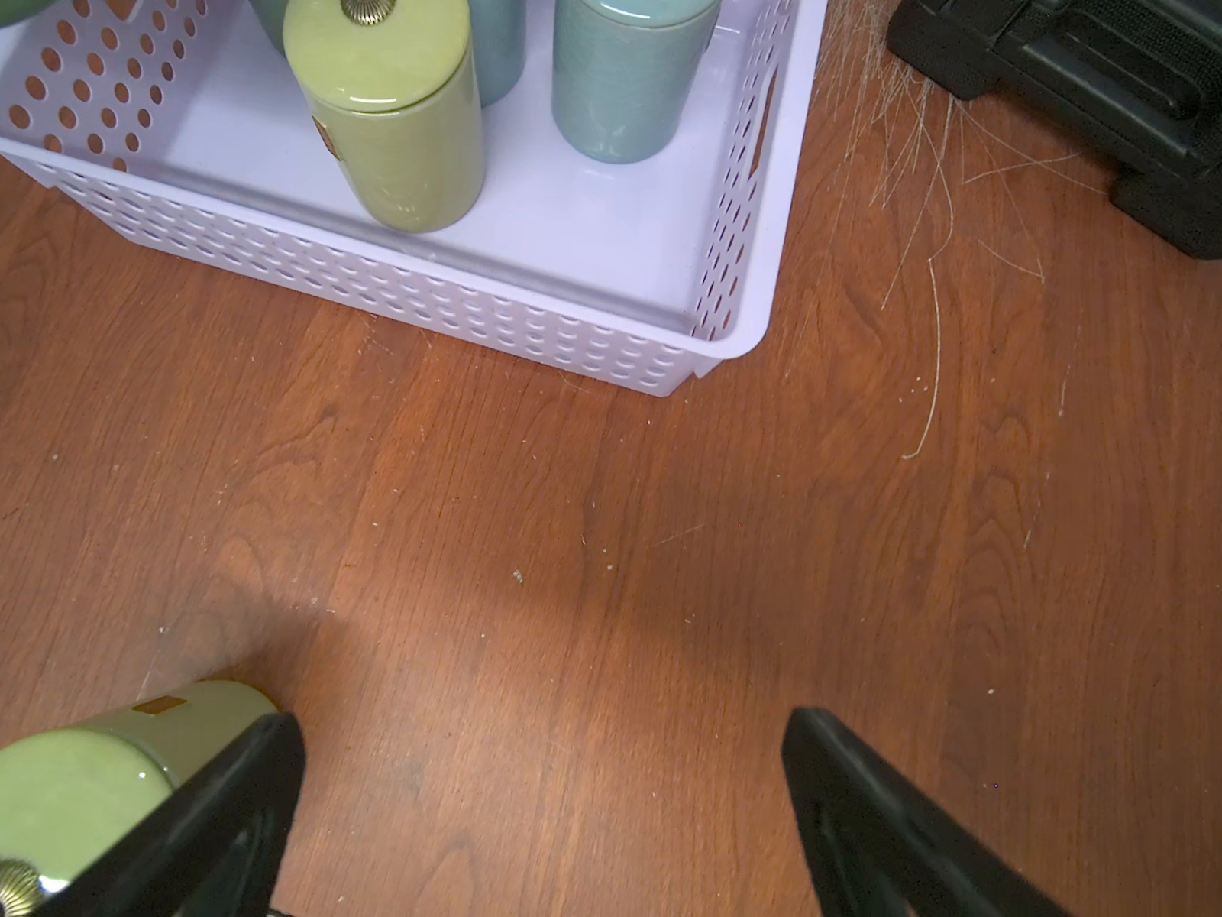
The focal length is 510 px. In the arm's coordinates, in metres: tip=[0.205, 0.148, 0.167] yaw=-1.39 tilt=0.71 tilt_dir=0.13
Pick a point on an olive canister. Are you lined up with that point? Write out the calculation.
Olive canister: at (379, 59)
Where the gripper would land if lowered vertically: (537, 649)
Gap right in the picture ≈ -0.068 m
Gap up in the picture ≈ 0.217 m
Picture right, in the arm's axes = (cos(yaw), sin(yaw)) = (cos(-1.39), sin(-1.39)) = (0.180, -0.984)
Picture up, in the arm's axes = (-sin(yaw), cos(yaw)) = (0.984, 0.180)
Move = gap right * picture right + gap up * picture up = -0.068 * (0.180, -0.984) + 0.217 * (0.984, 0.180) = (0.201, 0.106) m
Goal = tip + move = (0.205, 0.148) + (0.201, 0.106) = (0.406, 0.254) m
Length of the move = sqrt(0.201^2 + 0.106^2) = 0.227 m
Lined up (within 0.02 m)? 0.227 >= 0.02, so no
